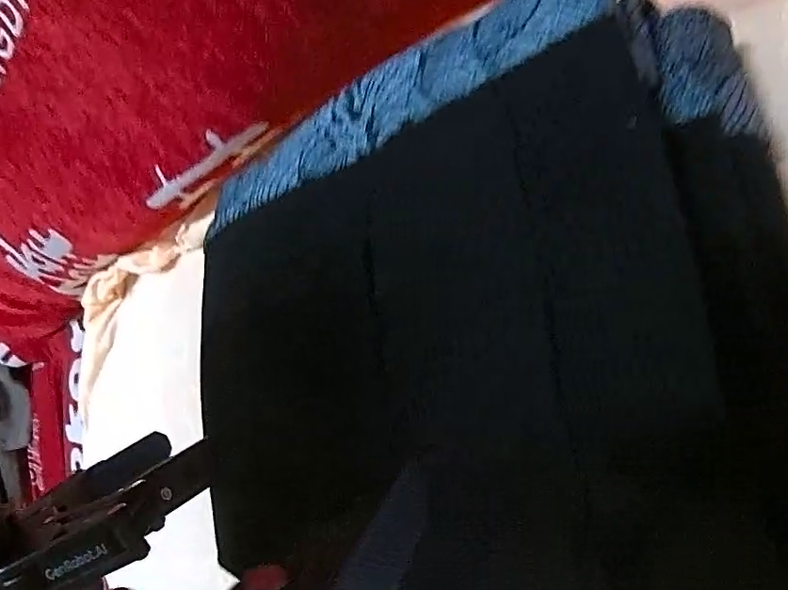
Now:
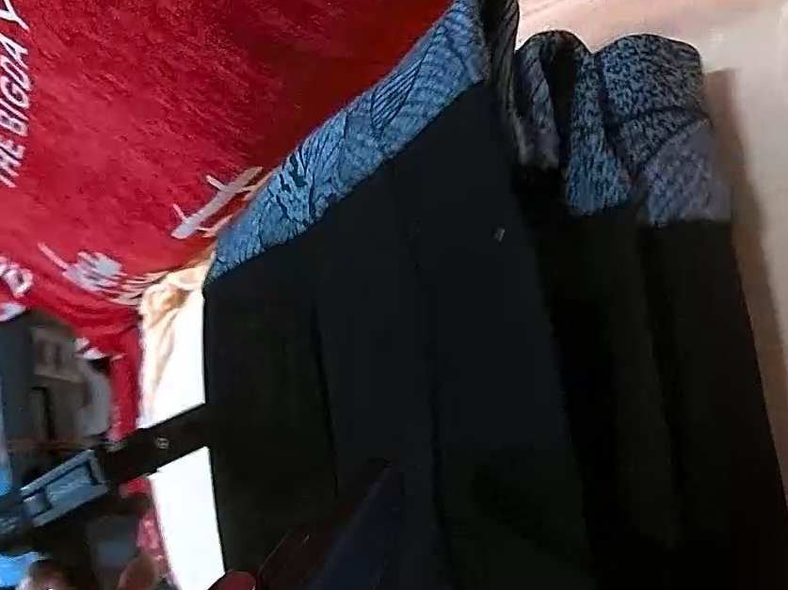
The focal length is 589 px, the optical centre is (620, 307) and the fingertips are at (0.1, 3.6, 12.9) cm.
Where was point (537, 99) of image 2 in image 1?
[640, 35]
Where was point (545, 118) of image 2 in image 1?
[646, 50]
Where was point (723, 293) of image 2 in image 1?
[767, 200]
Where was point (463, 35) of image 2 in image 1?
out of view
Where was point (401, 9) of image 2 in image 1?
out of view
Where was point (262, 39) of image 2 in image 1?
out of view
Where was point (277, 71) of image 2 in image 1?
[319, 22]
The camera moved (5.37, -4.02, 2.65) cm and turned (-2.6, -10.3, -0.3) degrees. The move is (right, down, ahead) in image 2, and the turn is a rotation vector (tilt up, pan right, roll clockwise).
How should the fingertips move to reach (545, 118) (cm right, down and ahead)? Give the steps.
Same point in image 1: (646, 50)
Lens distortion: noticeable, but triangulation still works here
Without the rotation = (646, 50) rotated by (2.6, 10.3, 0.3) degrees = (757, 11)
Disparity in x = 757 - 545 = 212 px
Pixels from centre = 757 - 620 = 137 px
Depth = (focal length * move right - pixels from centre * move ahead) / disparity = (589 * 5.37 - 137 * 2.65) / 212 = (3162.93 - 363.05) / 212 = 2799.88 / 212 = 13.2 cm
Right of the camera ~ -1.7 cm
Down from the camera ~ -4.4 cm
From the fingertips = (right, down, depth) - fingertips = (-1.7, -4.4, 13.2) - (0.1, 3.6, 12.9) = (-1.8, -8.0, 0.3) cm
Between the fingers? no
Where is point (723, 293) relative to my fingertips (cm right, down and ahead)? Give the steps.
Same point in image 1: (767, 200)
Lens distortion: small
Without the rotation = (767, 200) rotated by (2.6, 10.3, 0.3) degrees = (889, 165)
Disparity in x = 889 - 723 = 166 px
Pixels from centre = 889 - 620 = 269 px
Depth = (focal length * move right - pixels from centre * move ahead) / disparity = (589 * 5.37 - 269 * 2.65) / 166 = (3162.93 - 712.85) / 166 = 2450.08 / 166 = 14.8 cm
Right of the camera = (x - centre x) * depth / focal length = (723 - 620) * 14.8 / 589 = 2.6 cm
Down from the camera = (y - centre y) * depth / focal length = (293 - 307) * 14.8 / 589 = -0.4 cm
From the fingertips = (right, down, depth) - fingertips = (2.6, -0.4, 14.8) - (0.1, 3.6, 12.9) = (2.5, -4.0, 1.9) cm
Between the fingers? no
